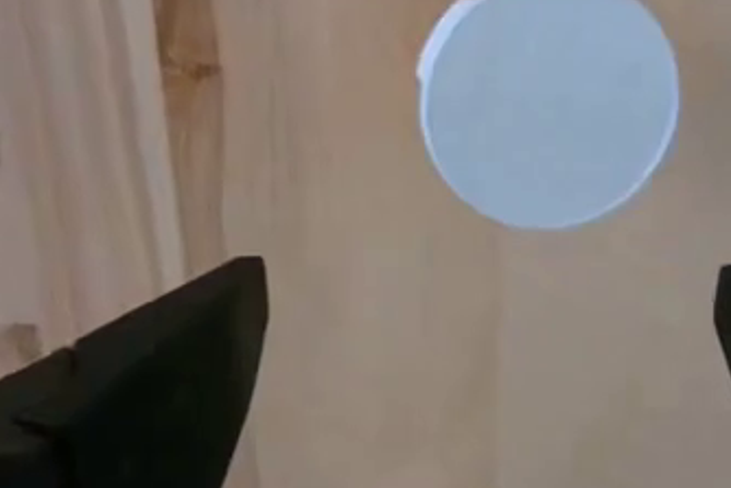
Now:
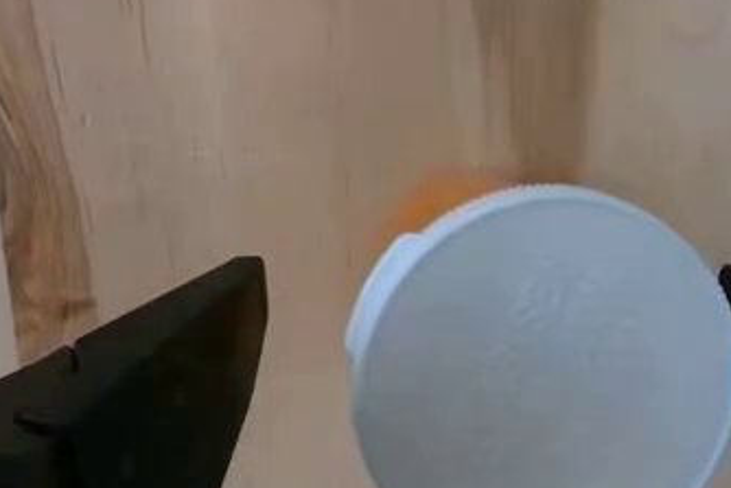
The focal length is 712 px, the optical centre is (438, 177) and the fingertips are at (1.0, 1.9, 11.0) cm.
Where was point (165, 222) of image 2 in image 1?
[275, 6]
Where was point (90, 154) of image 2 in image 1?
out of view
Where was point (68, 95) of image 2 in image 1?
out of view
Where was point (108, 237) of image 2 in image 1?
[231, 18]
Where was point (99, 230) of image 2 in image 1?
[225, 13]
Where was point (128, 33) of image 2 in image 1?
out of view
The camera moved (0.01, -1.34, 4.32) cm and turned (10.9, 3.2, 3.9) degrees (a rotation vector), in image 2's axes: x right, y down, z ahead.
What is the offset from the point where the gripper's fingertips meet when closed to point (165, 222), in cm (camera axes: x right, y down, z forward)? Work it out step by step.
Match in image 1: (275, 6)
Lens distortion: small
Corrected for the turn = (275, 6) rotated by (-10.9, -3.2, -3.9) degrees = (231, 156)
Disparity in x = 231 - 165 = 66 px
Pixels from centre = 231 - 438 = -207 px
Depth = (focal length * move right - pixels from centre * move ahead) / disparity = (712 * 0.01 - (-207) * 4.32) / 66 = (7.12 - (-894.24)) / 66 = 901.36 / 66 = 13.7 cm
Right of the camera = (x - centre x) * depth / focal length = (165 - 438) * 13.7 / 712 = -5.3 cm
Down from the camera = (y - centre y) * depth / focal length = (222 - 177) * 13.7 / 712 = 0.9 cm
Offset = (right, down, depth) - fingertips = (-5.3, 0.9, 13.7) - (1.0, 1.9, 11.0) = (-6.3, -1.0, 2.7) cm
Between the fingers? no
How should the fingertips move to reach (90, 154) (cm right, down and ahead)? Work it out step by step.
Match in image 1: out of view, so can't triangulate
Depth ~ 13.4 cm
Right of the camera = (x - centre x) * depth / focal length = (90 - 438) * 13.4 / 712 = -6.5 cm
Down from the camera = (y - centre y) * depth / focal length = (154 - 177) * 13.4 / 712 = -0.4 cm
Offset = (right, down, depth) - fingertips = (-6.5, -0.4, 13.4) - (1.0, 1.9, 11.0) = (-7.5, -2.3, 2.4) cm
Between the fingers? no
